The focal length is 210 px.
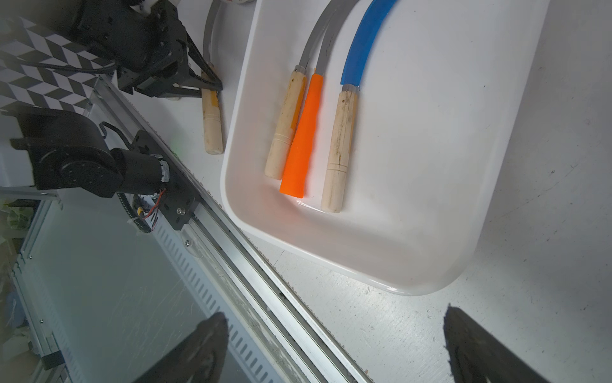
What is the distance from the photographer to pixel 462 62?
0.212 meters

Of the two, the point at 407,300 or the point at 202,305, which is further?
the point at 202,305

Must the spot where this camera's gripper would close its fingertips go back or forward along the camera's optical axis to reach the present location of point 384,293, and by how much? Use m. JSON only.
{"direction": "forward", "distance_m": 0.136}

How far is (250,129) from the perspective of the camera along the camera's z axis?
24.9 cm

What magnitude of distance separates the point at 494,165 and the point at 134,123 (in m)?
0.539

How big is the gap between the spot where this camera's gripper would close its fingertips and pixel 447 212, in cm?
17.0

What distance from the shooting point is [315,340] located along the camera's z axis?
25.6 centimetres

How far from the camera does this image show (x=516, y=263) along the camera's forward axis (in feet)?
0.629

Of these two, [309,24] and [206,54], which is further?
[206,54]

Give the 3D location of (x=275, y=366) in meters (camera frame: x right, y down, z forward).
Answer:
(-0.051, 0.198, 0.271)

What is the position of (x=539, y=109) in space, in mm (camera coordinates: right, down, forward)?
(200, -75, 192)

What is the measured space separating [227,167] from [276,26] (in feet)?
0.536

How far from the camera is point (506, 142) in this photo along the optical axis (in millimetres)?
147

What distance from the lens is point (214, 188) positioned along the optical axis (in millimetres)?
323

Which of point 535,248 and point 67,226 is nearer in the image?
point 535,248

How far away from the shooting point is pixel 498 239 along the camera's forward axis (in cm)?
19.7

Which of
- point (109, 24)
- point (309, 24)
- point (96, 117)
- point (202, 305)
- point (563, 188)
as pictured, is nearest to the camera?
point (563, 188)

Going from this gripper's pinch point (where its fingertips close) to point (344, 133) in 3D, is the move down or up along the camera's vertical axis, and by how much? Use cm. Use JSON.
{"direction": "up", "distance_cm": 11.7}

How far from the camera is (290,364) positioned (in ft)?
0.862

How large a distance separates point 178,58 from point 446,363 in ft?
1.362

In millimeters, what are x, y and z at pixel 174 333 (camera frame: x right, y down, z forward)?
(-221, 196, 334)

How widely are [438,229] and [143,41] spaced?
1.207ft

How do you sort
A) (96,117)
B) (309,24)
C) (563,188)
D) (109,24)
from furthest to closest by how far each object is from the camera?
1. (96,117)
2. (309,24)
3. (109,24)
4. (563,188)

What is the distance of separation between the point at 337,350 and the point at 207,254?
21.6cm

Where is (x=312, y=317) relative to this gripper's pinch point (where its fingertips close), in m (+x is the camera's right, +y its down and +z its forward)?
(-0.009, 0.083, 0.165)

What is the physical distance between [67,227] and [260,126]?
1.741ft

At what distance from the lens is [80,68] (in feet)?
1.393
